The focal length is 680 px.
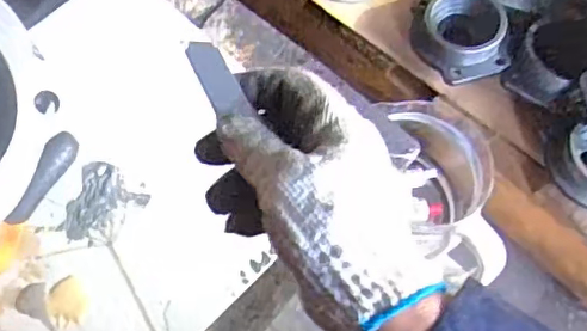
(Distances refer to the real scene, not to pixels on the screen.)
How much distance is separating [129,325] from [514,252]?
59.2 cm

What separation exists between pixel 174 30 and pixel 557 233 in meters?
0.53

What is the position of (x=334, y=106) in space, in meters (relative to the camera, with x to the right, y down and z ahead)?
(0.018, -0.028, 0.334)

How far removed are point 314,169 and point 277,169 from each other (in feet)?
0.06

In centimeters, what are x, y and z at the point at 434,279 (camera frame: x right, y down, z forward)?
(5.8, 4.8, 30.6)

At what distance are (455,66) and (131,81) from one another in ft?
1.37

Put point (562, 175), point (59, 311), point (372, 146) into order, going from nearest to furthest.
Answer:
point (372, 146) < point (59, 311) < point (562, 175)

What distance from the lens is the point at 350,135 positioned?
1.052 feet

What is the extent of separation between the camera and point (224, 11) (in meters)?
0.65

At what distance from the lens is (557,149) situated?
82.6 cm

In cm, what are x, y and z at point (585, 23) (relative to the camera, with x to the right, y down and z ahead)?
(31.9, -16.0, 83.1)

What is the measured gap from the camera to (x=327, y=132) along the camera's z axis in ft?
1.06

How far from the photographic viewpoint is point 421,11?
2.869 feet

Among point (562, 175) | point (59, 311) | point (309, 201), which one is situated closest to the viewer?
point (309, 201)

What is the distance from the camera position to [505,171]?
2.903 feet

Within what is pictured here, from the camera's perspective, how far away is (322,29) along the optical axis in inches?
36.50

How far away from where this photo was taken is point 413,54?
0.87m

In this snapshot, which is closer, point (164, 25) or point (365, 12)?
point (164, 25)

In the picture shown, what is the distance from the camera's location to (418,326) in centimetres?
28.9

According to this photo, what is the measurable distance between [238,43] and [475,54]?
0.34 m

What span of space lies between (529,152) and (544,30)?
143 millimetres

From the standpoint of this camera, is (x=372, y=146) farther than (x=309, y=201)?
Yes

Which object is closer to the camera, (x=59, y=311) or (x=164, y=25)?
(x=59, y=311)
